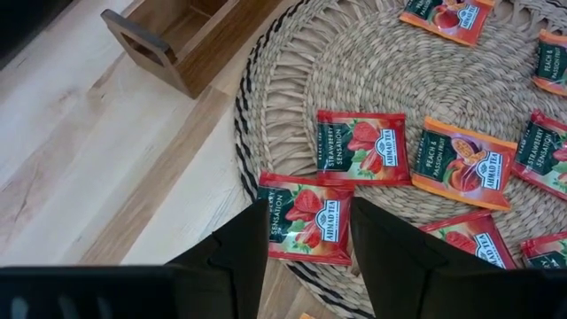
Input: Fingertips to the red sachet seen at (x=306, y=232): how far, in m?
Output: roughly 0.108 metres
